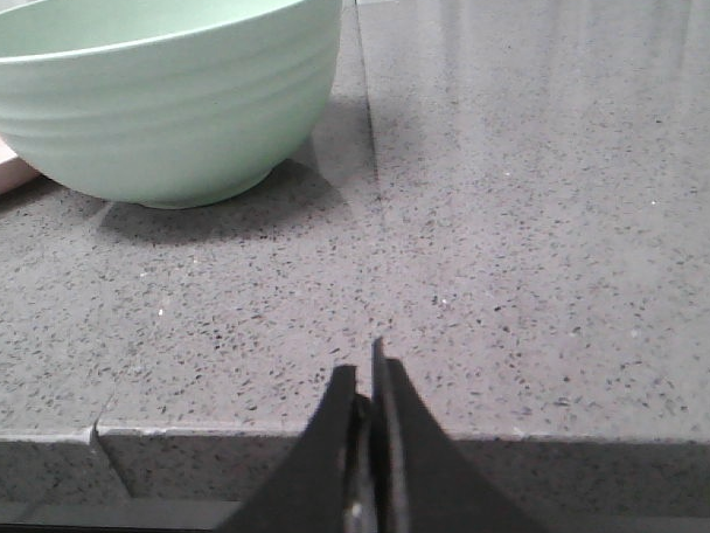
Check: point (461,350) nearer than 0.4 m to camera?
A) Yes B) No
A) Yes
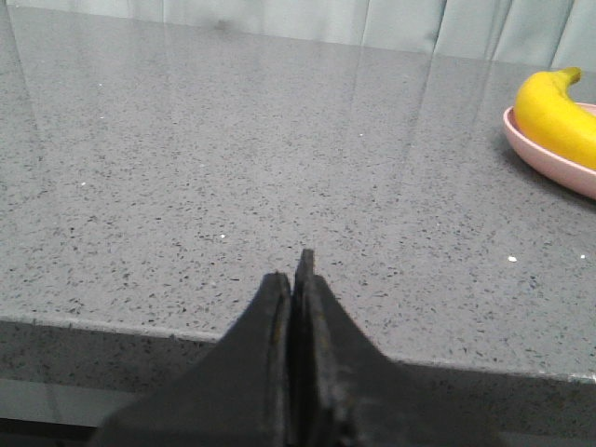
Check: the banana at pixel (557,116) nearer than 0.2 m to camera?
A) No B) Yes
A) No
